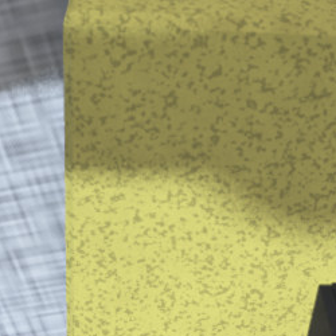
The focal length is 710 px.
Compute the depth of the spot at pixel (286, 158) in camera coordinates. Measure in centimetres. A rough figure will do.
15 cm.
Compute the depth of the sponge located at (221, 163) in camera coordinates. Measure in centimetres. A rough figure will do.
15 cm.
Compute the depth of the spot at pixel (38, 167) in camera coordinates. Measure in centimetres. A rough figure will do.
19 cm.
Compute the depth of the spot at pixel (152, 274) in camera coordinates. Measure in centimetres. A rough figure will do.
17 cm.
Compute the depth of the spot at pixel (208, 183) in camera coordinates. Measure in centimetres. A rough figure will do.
15 cm.
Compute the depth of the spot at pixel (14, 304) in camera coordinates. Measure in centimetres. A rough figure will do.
22 cm.
